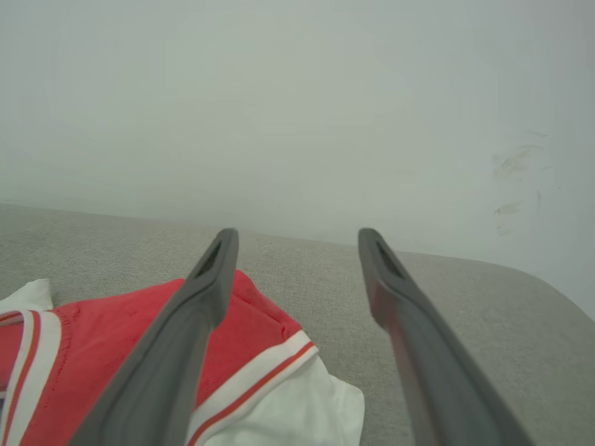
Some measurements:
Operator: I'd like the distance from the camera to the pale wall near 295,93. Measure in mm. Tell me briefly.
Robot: Somewhere near 523mm.
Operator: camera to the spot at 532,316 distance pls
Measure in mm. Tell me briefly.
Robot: Approximately 329mm.
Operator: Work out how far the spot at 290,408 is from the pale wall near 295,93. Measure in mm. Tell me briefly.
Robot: ~485mm
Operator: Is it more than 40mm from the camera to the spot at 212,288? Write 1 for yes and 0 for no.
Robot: 1
